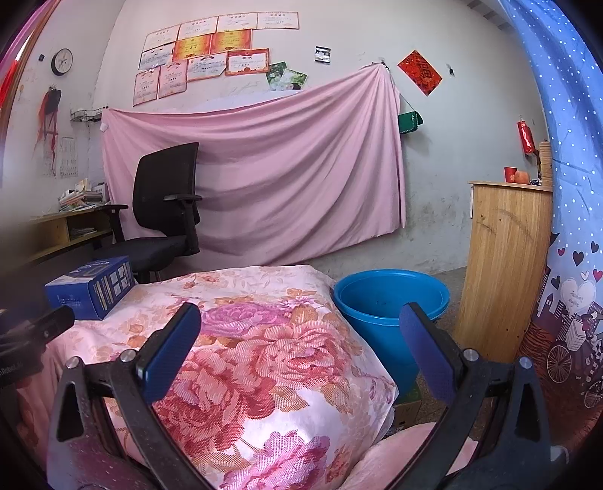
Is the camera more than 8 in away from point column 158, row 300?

Yes.

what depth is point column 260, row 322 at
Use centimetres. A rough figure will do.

About 32 cm.

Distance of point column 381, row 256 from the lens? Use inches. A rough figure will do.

About 59 in.

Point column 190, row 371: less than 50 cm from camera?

Yes.

